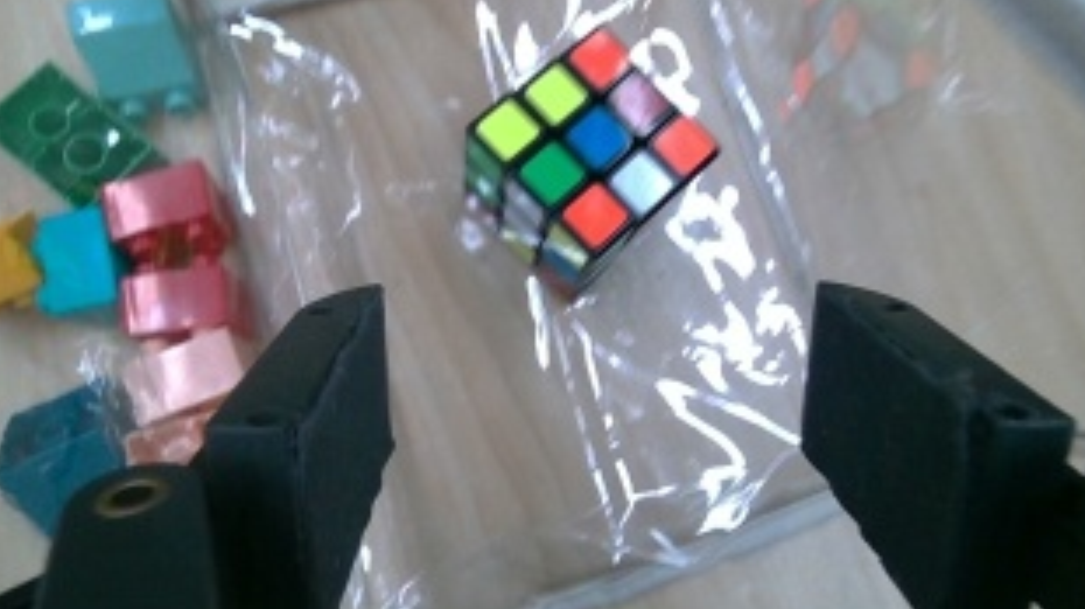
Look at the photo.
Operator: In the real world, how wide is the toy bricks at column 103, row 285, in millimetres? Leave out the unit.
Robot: 23
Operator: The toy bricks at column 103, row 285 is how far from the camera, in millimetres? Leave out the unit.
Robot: 228
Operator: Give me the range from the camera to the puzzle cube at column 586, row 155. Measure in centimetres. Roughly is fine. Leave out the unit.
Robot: 23
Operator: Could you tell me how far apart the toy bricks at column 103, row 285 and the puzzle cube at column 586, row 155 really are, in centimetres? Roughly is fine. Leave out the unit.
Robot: 15
